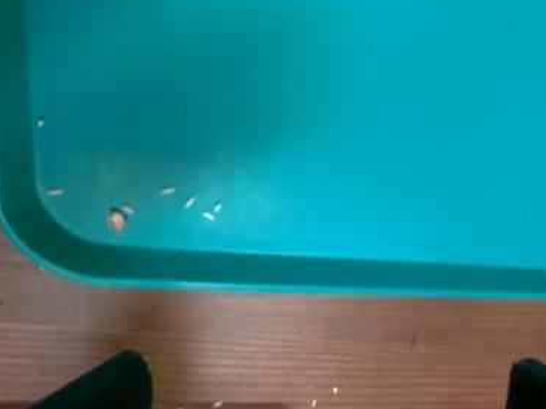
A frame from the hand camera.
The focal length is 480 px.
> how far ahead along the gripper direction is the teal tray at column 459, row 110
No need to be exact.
7 inches
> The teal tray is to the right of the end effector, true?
yes
